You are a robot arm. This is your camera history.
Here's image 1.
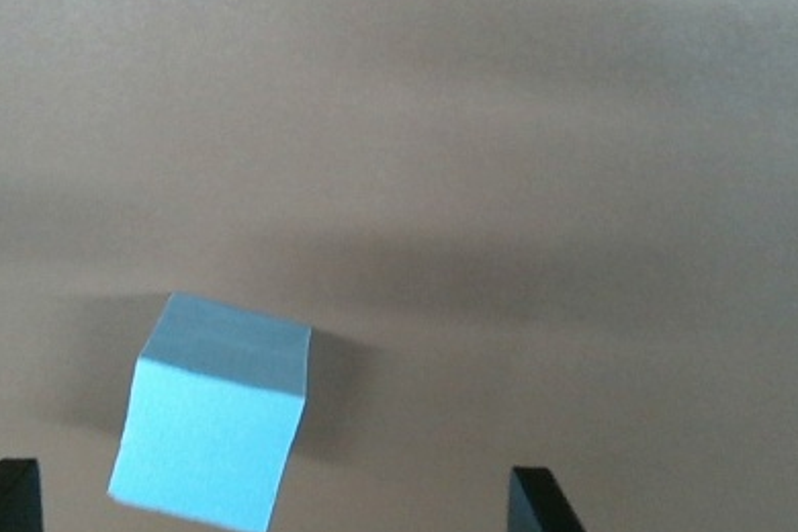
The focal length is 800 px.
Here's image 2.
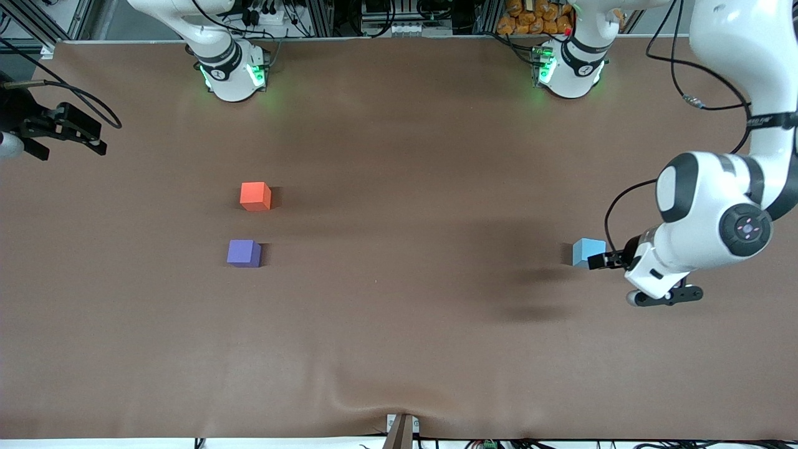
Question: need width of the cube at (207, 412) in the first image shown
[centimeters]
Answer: 6.0cm

